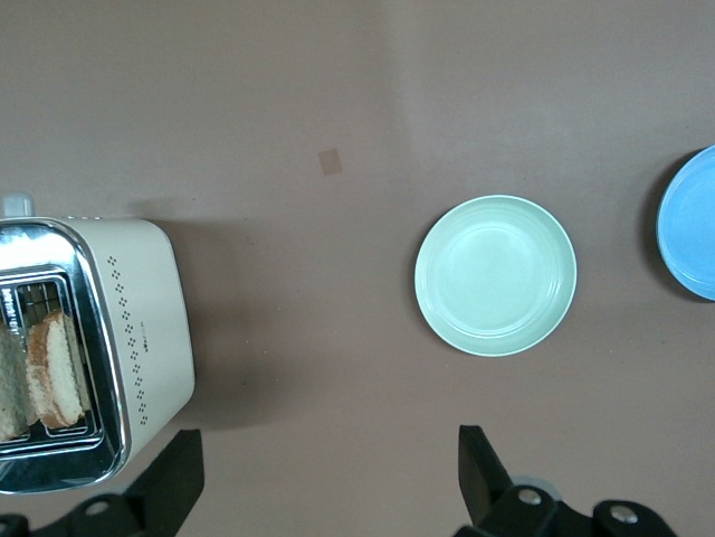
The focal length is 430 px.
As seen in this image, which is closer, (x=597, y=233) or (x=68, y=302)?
(x=68, y=302)

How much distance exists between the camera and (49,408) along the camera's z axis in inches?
13.72

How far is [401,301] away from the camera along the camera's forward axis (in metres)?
0.557

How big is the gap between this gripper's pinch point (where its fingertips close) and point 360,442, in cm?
44.8

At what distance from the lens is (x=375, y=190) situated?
541mm

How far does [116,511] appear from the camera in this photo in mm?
102

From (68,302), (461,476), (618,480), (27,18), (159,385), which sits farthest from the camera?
(618,480)

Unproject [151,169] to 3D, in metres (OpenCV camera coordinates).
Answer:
(-0.263, -0.130, 0.539)

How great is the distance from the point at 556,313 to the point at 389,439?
0.272 metres

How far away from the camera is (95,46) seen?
0.522 m

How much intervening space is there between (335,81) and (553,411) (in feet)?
1.670

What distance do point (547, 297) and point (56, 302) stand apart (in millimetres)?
533

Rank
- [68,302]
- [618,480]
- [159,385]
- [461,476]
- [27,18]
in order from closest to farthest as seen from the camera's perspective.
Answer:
1. [461,476]
2. [68,302]
3. [159,385]
4. [27,18]
5. [618,480]

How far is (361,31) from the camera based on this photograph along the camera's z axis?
0.520 meters

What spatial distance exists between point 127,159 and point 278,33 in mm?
243

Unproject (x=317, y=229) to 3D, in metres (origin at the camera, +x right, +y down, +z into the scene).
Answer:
(-0.054, -0.055, 0.547)

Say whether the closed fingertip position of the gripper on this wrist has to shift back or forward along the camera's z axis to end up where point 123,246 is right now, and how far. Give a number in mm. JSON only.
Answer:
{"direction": "forward", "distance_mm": 264}

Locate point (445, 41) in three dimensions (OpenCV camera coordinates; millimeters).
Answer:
(102, -280, 521)

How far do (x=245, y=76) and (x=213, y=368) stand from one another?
37.2 cm

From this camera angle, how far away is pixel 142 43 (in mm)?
522

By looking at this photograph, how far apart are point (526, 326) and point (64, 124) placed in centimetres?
63.2

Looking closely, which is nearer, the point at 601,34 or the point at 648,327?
the point at 601,34

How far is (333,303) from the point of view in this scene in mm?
558

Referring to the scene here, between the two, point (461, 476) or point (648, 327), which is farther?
point (648, 327)

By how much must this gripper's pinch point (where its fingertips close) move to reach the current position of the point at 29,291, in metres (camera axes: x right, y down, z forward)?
(-0.279, -0.046, 0.210)

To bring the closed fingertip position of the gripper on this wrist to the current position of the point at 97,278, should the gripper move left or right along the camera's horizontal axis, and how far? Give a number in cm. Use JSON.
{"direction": "left", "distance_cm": 22.2}

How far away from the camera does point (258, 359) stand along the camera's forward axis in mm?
567
